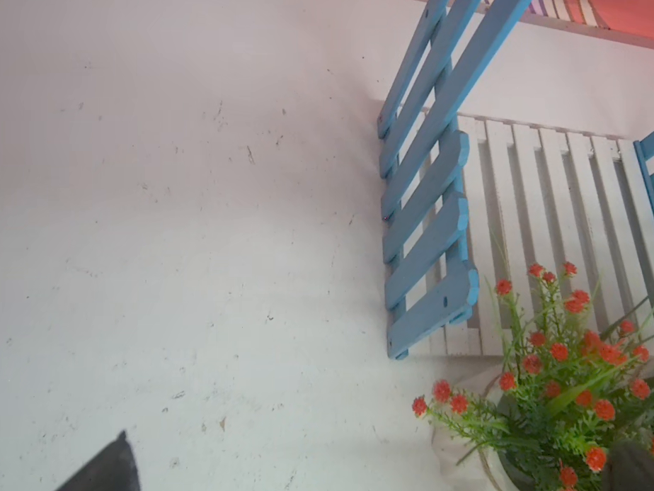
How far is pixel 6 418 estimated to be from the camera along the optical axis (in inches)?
12.73

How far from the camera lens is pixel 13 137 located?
1.241ft

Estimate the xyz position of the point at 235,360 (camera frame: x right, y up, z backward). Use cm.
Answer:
(-6.4, -7.6, -35.7)

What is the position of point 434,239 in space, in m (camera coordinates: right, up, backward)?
(0.065, 0.004, -0.280)

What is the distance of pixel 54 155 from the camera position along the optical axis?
380 millimetres

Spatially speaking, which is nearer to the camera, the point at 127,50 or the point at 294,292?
the point at 294,292

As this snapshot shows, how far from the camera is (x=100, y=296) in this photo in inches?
13.96

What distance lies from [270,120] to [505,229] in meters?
0.23

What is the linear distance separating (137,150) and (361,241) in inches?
7.69

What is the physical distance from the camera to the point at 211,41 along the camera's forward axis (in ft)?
1.44

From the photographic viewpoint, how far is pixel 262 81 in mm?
436

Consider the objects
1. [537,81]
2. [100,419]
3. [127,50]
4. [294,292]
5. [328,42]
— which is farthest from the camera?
[537,81]

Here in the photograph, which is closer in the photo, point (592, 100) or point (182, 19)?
point (182, 19)

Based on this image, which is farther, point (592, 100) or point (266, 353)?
point (592, 100)

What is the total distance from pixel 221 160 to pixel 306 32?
16.1 centimetres

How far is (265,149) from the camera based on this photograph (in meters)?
0.41

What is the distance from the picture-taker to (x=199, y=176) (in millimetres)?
396

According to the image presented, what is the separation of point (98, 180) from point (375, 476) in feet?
0.96

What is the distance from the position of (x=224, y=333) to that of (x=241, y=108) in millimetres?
185

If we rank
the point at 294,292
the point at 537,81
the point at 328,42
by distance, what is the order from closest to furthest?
the point at 294,292, the point at 328,42, the point at 537,81

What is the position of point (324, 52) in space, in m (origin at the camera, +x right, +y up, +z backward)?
(-0.001, 0.181, -0.461)

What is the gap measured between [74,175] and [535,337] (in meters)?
0.34

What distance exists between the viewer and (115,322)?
351 mm
